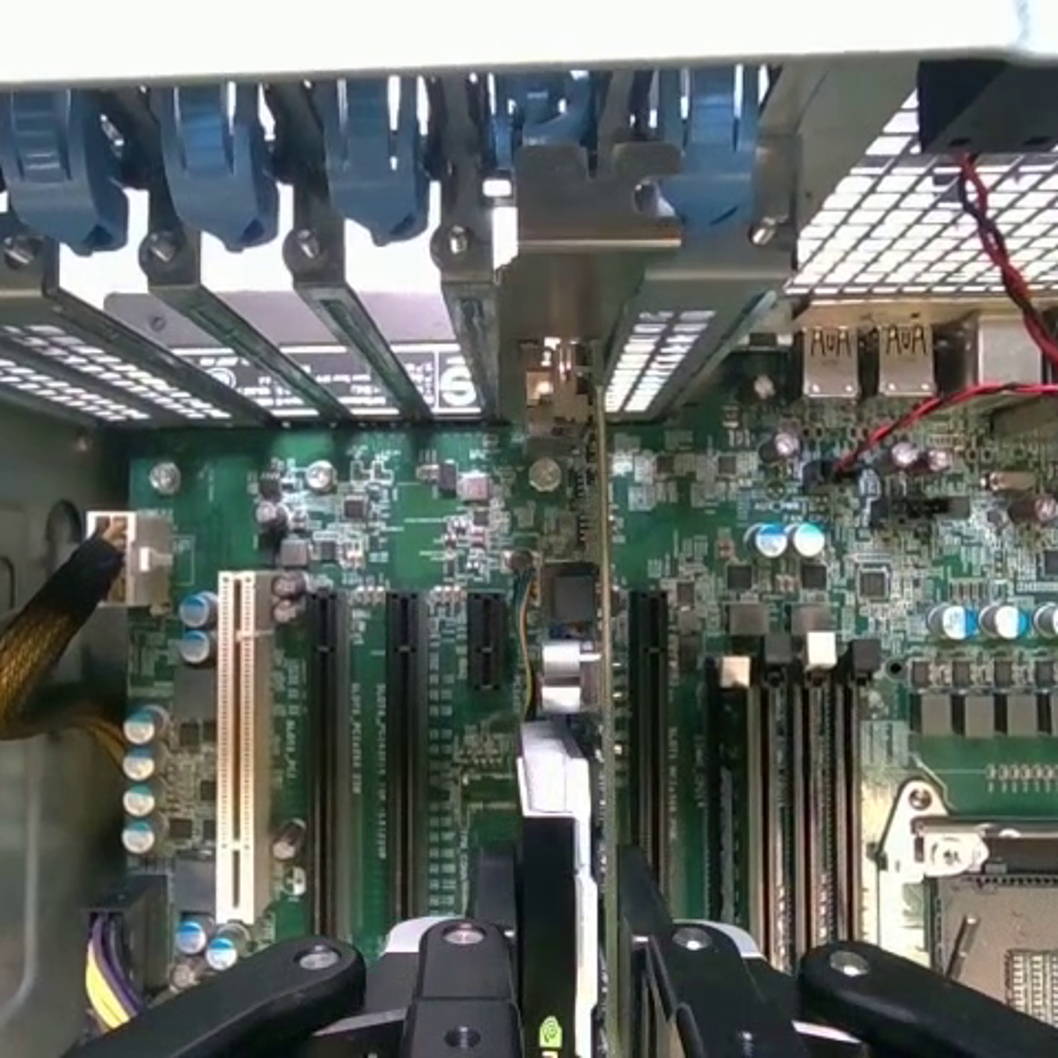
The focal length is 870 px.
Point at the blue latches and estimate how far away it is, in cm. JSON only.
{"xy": [217, 155], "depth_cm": 10.4}
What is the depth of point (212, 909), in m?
0.219
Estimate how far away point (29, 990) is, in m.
0.196
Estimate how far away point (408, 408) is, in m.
0.212
